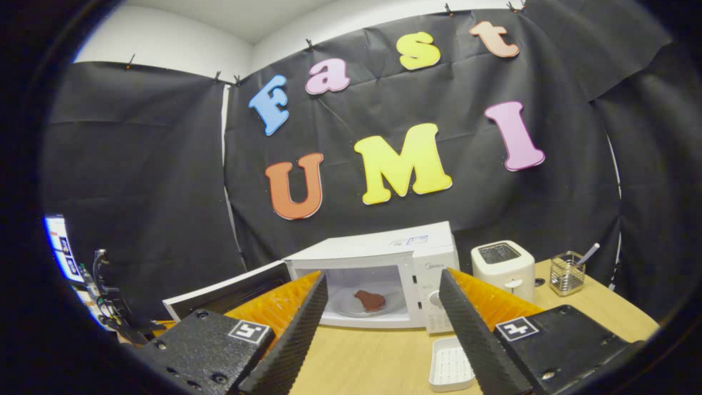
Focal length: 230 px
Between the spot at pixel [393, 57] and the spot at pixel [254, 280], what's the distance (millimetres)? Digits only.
1154
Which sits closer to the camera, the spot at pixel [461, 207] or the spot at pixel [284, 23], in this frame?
spot at pixel [461, 207]
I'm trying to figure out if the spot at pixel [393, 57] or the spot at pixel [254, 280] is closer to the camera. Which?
spot at pixel [254, 280]
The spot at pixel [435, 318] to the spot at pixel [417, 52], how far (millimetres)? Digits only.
1162
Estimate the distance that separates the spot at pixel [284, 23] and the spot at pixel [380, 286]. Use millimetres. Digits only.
2672
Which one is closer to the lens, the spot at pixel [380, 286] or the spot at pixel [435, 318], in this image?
spot at pixel [435, 318]
